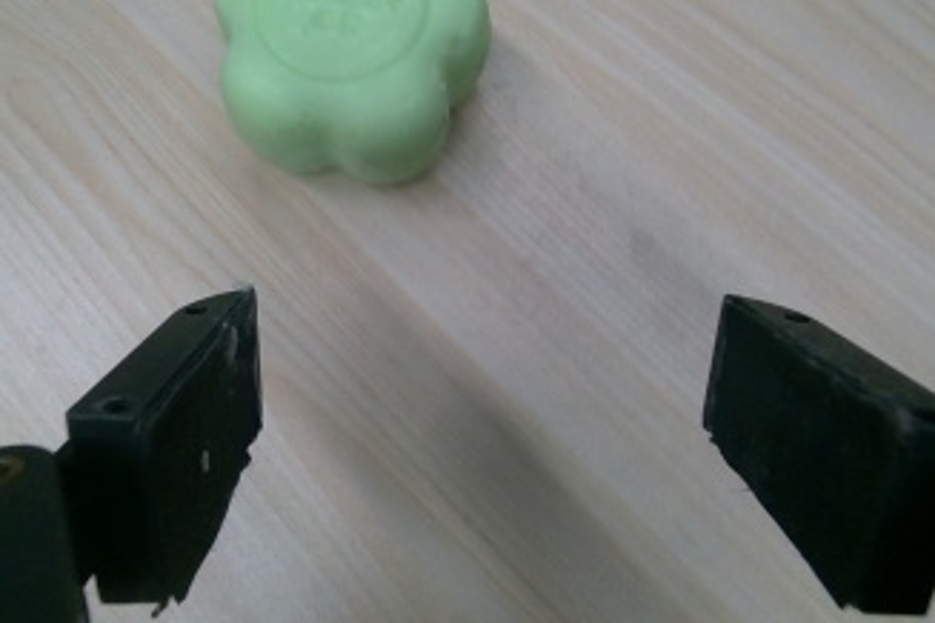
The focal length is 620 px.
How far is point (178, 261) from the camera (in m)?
0.16
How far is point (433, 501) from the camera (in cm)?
14.6
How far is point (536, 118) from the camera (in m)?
0.17
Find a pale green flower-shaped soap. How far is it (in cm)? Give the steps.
Position in the image: (353, 15)
Endpoints: (227, 60), (484, 60)
Size in pixels = 484 - 227 = 257 px
Physical size ~ 5.8 cm
Depth = focal length * physical size / size in pixels = 620 * 5.8 / 257 = 14.0 cm
